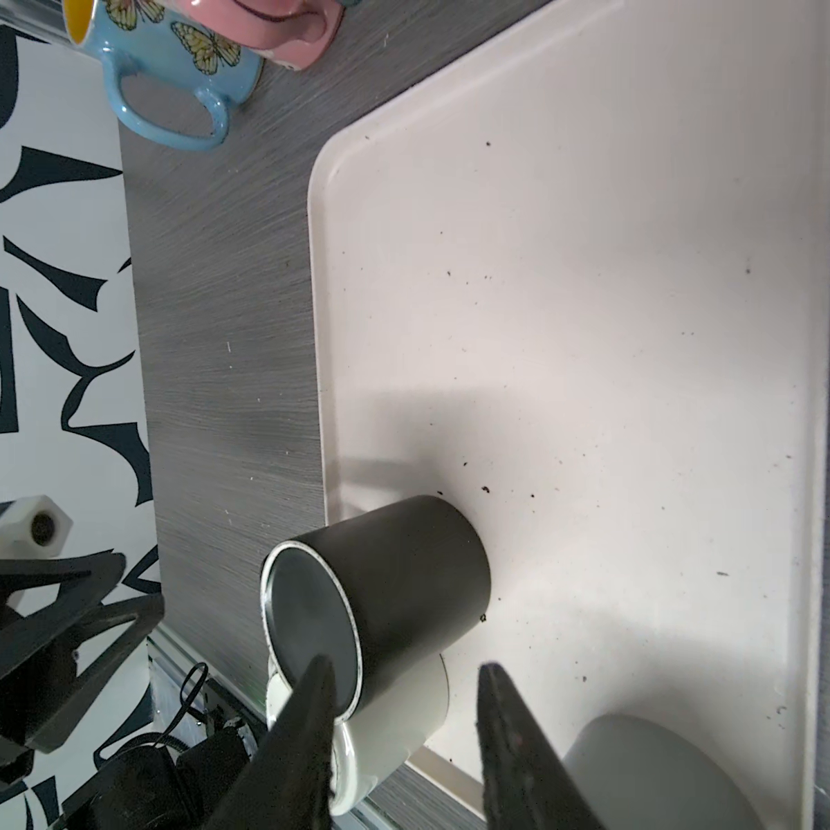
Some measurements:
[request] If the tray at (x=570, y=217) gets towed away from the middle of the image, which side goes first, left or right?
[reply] Right
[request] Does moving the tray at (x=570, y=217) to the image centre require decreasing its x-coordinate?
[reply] Yes
